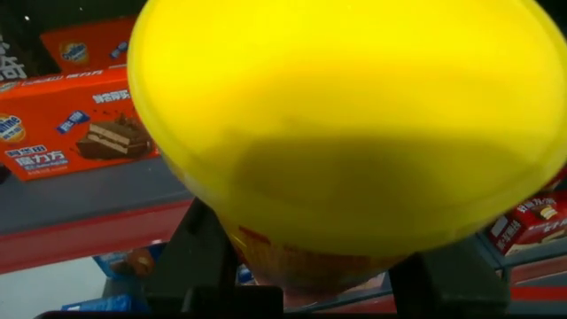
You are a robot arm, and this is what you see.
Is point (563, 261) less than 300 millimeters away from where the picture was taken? No.
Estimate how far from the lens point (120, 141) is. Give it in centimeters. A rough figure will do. I'd say 30 centimeters.
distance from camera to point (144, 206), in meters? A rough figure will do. That's 0.28 meters.
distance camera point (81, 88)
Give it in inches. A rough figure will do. That's 10 inches.
